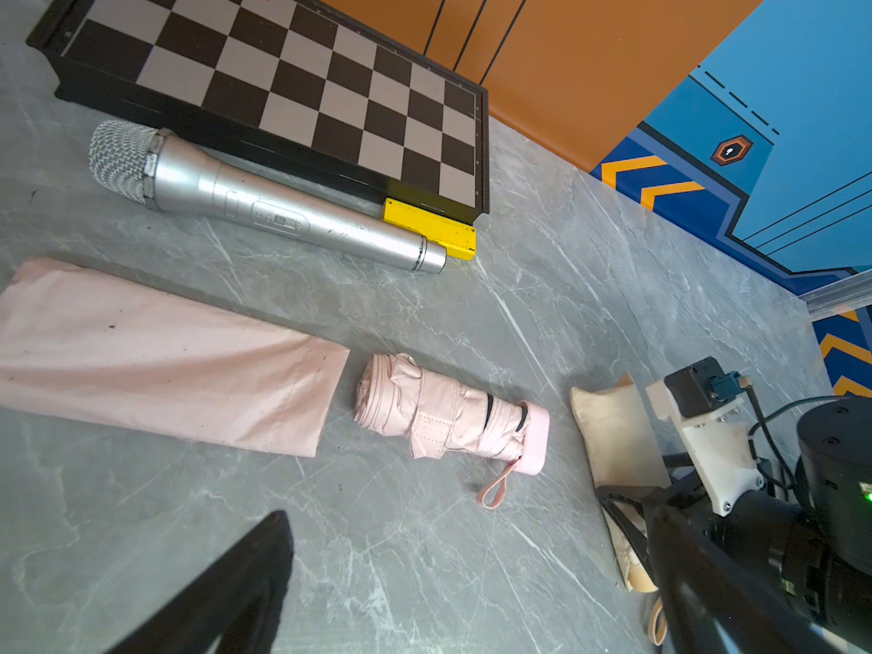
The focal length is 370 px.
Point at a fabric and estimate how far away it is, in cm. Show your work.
Location: (87, 346)
Edge pixels: (142, 429), (163, 291)
Size in the image = √((163 - 142)² + (429 - 291)²) = 140 px
True size ≈ 7.6 cm
Depth = focal length × true size / size in the image = 370 × 7.6 / 140 = 20.1 cm
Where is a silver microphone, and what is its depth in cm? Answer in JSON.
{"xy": [156, 169], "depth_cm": 22.3}
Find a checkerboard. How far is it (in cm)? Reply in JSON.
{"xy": [308, 78], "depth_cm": 30.3}
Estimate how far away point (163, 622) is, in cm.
6.2
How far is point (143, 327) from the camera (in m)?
0.21
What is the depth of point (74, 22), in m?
0.23
